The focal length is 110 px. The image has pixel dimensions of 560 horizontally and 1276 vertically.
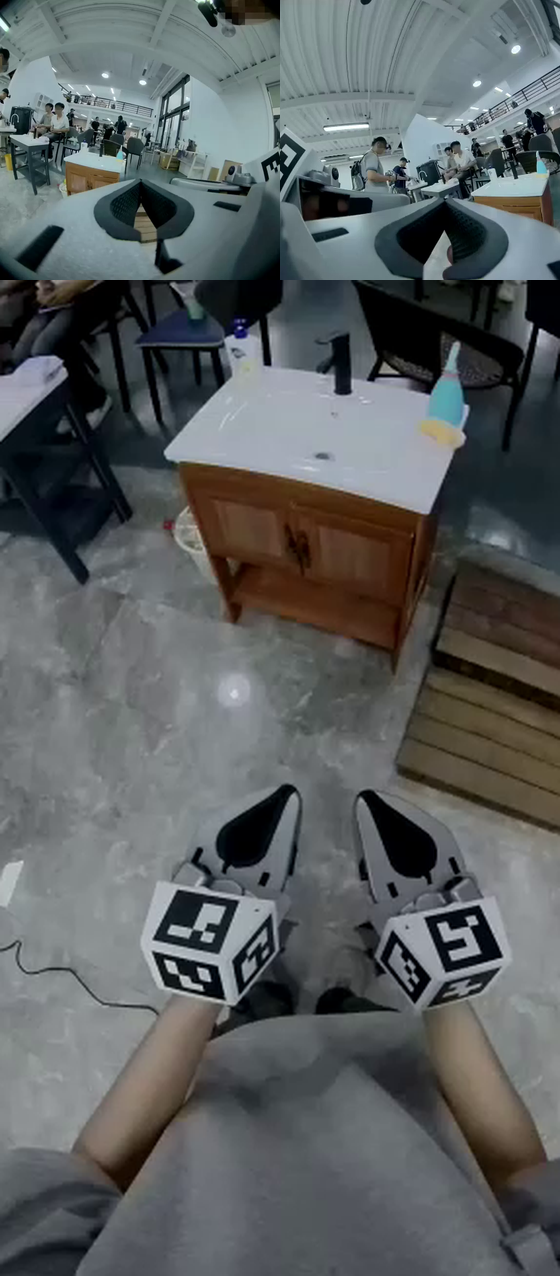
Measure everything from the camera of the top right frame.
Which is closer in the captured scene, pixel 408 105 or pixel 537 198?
pixel 537 198

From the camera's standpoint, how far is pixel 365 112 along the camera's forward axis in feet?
9.62

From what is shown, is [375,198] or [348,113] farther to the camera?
[348,113]

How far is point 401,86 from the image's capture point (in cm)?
229.2

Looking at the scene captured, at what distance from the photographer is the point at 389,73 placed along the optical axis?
1.93 metres

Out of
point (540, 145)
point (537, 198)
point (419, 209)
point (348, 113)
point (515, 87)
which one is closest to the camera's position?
point (419, 209)

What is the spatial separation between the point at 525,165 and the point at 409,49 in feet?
7.63

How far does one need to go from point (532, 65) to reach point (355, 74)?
7023 millimetres

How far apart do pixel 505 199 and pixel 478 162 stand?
5.131 ft

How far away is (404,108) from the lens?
10.410 ft

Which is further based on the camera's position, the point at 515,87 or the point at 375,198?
the point at 515,87

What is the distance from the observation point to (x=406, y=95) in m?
2.53

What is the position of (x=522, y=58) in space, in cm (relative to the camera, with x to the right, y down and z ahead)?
(453.7, -411.5, 307.8)

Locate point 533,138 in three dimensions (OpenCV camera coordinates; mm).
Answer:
(1972, -68, 1282)

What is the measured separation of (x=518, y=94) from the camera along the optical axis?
4101 millimetres

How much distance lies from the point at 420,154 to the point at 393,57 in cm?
300.0

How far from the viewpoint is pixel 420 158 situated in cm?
385.6

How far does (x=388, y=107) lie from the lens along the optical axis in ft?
9.83

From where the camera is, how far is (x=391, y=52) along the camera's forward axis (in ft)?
5.04

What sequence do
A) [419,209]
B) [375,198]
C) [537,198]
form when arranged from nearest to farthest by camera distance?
1. [419,209]
2. [375,198]
3. [537,198]

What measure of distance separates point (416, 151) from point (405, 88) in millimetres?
2191

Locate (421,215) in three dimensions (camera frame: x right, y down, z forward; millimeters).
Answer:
(-2, 56, 73)

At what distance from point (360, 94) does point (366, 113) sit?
869 mm
